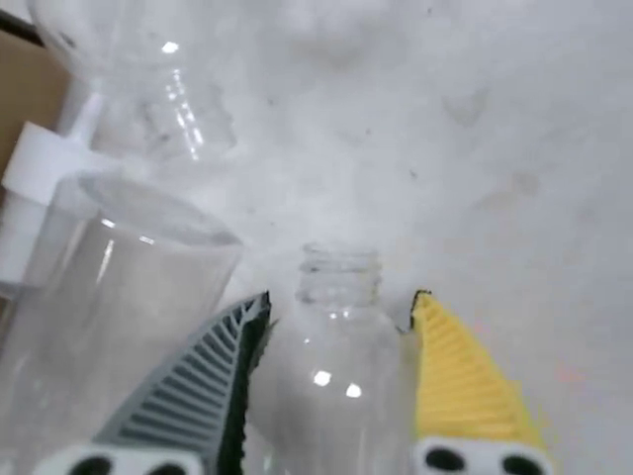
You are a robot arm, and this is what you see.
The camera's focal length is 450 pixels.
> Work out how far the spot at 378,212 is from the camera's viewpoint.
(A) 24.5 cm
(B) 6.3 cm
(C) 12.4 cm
C
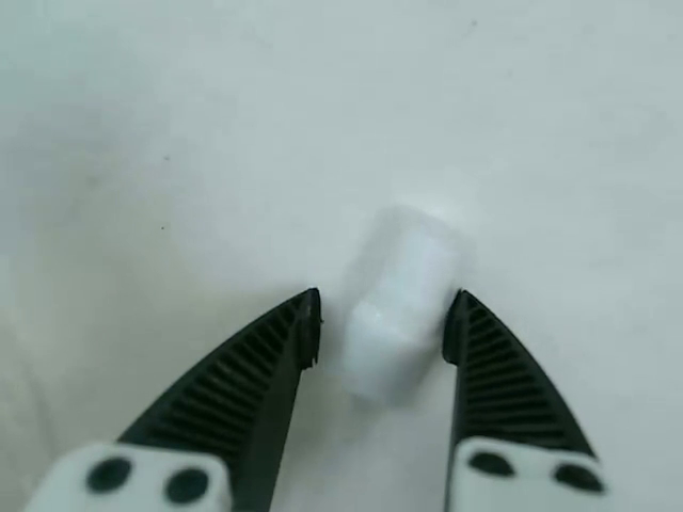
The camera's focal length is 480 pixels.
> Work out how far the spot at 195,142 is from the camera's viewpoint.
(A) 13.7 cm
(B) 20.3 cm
A
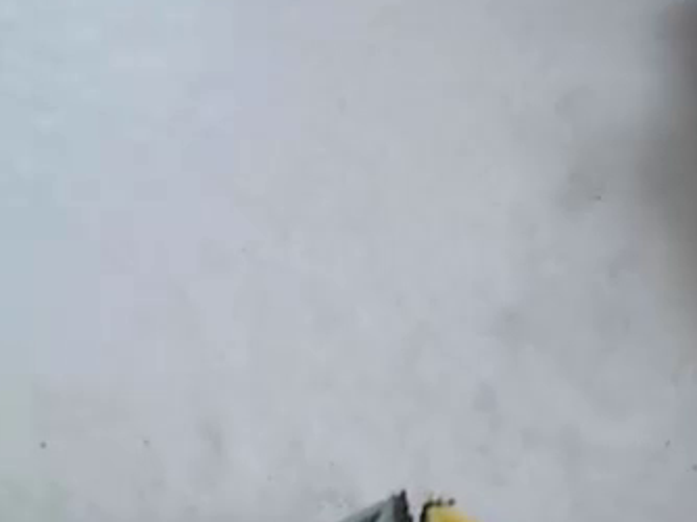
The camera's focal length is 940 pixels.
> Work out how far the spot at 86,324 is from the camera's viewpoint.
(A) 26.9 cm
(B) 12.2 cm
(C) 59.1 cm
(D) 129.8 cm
A
